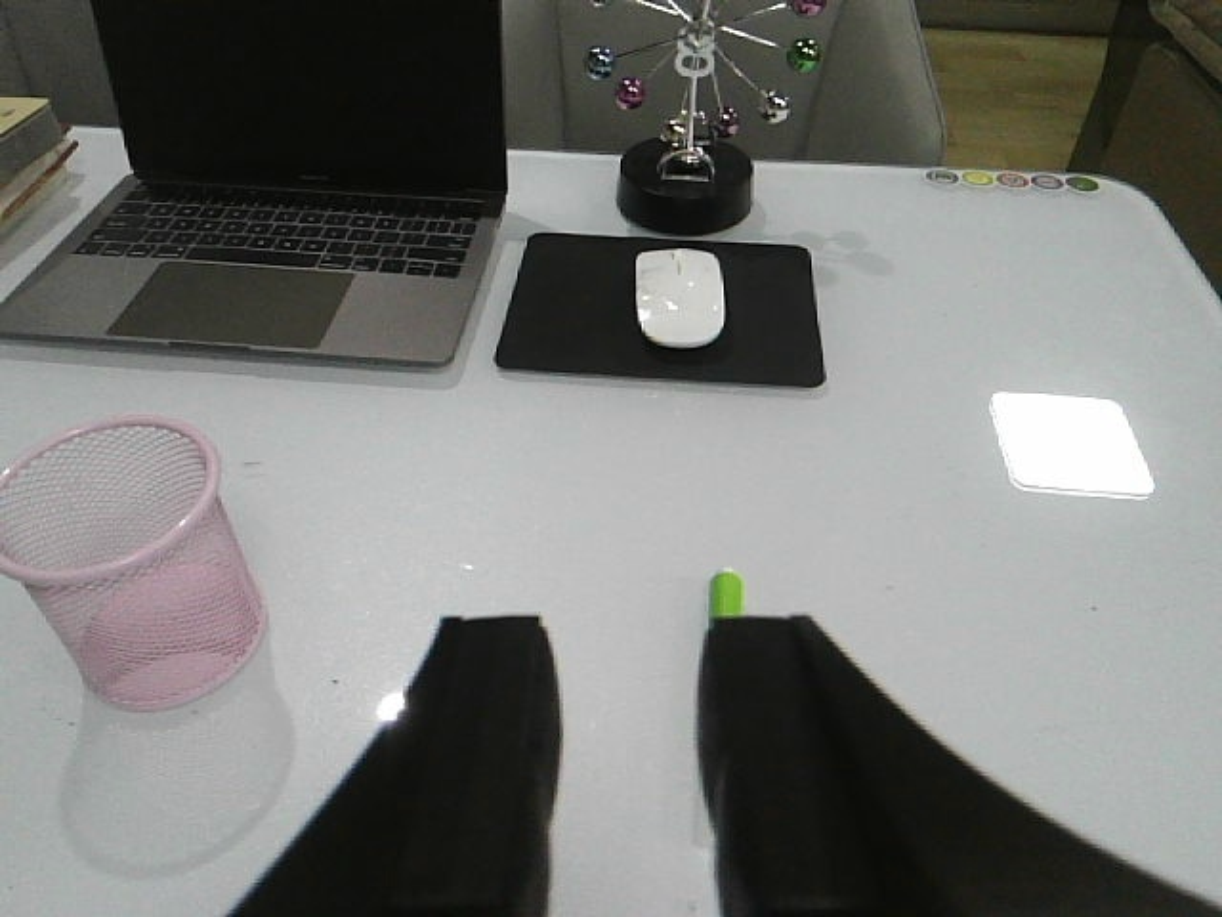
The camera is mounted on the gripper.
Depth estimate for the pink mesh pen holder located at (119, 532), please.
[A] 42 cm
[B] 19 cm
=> [A]
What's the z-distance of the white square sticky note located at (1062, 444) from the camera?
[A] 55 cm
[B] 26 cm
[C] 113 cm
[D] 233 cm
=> [A]
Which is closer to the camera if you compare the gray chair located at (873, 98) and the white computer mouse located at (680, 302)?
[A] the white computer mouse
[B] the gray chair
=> [A]
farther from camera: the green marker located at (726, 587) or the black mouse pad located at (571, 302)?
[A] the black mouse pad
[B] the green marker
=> [A]
